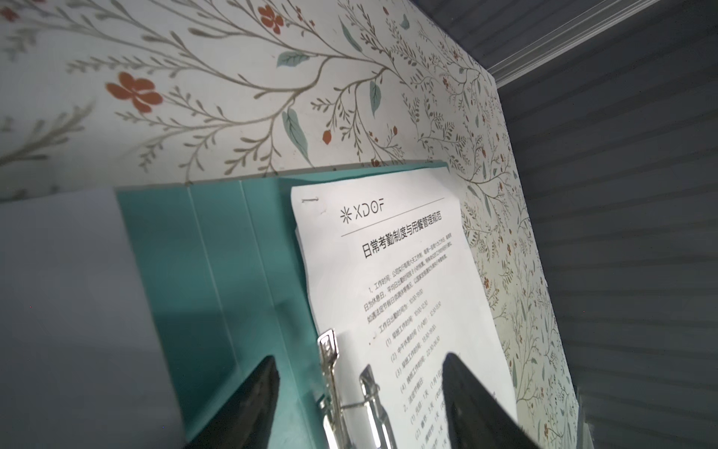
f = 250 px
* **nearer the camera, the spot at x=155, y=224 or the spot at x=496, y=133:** spot at x=155, y=224
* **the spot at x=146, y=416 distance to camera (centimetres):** 8
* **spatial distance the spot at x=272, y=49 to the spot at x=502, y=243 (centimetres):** 38
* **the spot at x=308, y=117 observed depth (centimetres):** 15
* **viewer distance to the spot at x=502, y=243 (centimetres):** 38
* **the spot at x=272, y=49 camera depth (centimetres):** 14
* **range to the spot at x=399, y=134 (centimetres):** 23
